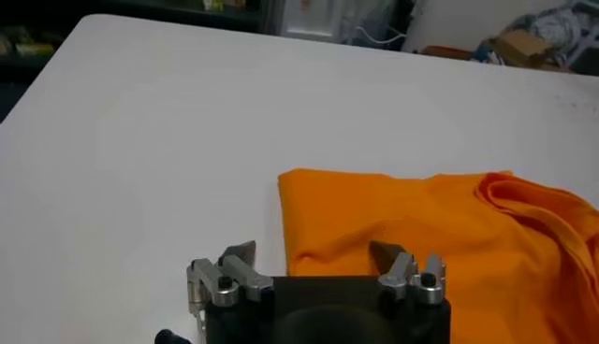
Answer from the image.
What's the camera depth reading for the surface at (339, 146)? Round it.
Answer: 35 cm
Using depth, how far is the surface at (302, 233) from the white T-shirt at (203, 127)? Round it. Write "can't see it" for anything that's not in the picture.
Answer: can't see it
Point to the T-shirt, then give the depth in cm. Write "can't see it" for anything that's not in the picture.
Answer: (440, 234), 24 cm
